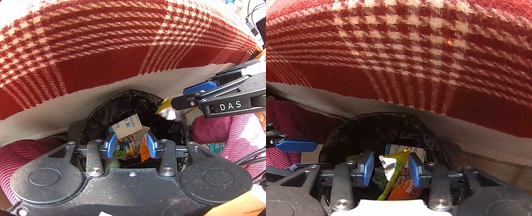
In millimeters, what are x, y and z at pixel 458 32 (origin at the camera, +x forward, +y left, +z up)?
(81, -32, 40)

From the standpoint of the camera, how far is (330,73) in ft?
0.605

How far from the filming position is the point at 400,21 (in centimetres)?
8.9

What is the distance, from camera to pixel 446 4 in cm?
7.3

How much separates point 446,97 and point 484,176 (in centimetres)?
9.2

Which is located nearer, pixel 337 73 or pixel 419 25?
pixel 419 25

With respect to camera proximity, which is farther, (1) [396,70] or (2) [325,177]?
(1) [396,70]

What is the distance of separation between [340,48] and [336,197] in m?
0.116

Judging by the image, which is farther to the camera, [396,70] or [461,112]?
[461,112]

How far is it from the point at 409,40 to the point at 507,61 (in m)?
0.061

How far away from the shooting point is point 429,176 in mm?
92

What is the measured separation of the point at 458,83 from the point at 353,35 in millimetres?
87

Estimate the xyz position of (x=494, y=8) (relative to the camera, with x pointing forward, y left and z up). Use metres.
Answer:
(0.065, -0.049, 0.051)

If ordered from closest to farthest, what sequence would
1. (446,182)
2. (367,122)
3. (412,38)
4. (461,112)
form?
1. (446,182)
2. (412,38)
3. (461,112)
4. (367,122)

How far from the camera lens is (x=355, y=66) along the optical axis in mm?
155

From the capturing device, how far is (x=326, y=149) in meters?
0.354

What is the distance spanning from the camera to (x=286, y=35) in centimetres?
12.8

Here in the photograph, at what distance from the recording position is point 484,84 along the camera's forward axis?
0.112 meters

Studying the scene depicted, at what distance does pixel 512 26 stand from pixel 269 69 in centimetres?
33.1

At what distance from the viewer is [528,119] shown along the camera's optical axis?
0.418ft

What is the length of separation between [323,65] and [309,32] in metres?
0.055

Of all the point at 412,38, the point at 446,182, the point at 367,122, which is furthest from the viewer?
the point at 367,122

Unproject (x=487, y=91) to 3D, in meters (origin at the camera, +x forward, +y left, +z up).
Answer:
(0.119, -0.070, 0.013)
